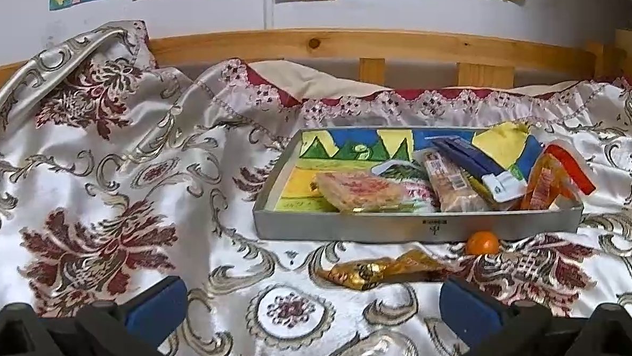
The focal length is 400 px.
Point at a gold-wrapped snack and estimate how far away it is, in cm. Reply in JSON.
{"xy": [378, 270], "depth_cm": 33.2}
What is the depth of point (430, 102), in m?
0.611
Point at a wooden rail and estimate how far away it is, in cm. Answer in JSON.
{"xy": [364, 44], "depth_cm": 69.1}
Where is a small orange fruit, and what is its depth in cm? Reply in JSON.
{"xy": [483, 242], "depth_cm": 35.1}
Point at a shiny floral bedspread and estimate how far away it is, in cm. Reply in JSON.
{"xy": [98, 198], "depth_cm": 41.5}
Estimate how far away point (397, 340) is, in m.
0.238
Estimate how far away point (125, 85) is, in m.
0.521
